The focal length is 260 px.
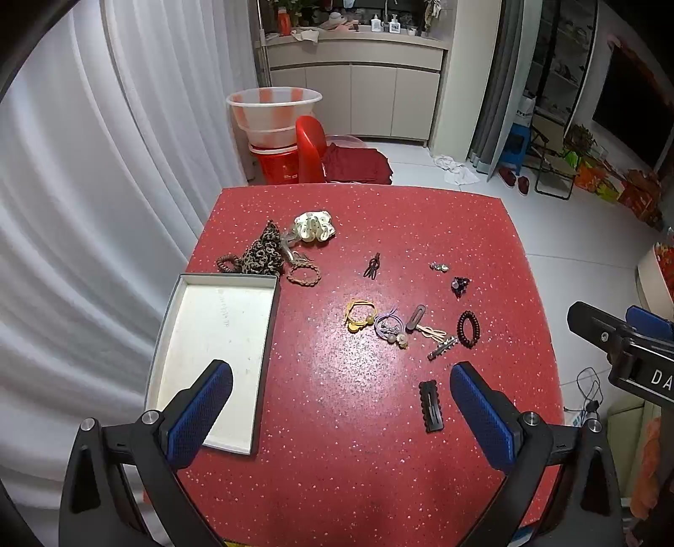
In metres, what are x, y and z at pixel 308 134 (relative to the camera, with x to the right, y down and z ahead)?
(-0.115, -0.565, 0.834)

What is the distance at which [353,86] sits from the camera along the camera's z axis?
1309 millimetres

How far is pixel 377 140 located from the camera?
1756 millimetres

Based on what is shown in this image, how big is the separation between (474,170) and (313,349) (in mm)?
1821

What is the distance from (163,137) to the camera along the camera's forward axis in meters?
0.51

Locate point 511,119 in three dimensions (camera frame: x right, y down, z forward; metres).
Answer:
(1.052, -1.029, 1.082)

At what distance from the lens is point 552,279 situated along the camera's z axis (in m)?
1.10

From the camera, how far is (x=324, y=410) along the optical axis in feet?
1.16

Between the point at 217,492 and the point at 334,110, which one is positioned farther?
the point at 334,110

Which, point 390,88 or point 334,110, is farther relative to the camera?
point 334,110

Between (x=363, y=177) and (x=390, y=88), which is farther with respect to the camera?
(x=390, y=88)

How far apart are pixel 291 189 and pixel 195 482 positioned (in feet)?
2.15

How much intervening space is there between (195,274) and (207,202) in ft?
1.75

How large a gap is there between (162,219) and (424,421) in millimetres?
773

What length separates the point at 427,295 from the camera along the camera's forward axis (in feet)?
1.46

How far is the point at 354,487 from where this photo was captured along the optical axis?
290 mm

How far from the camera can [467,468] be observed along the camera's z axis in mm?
290

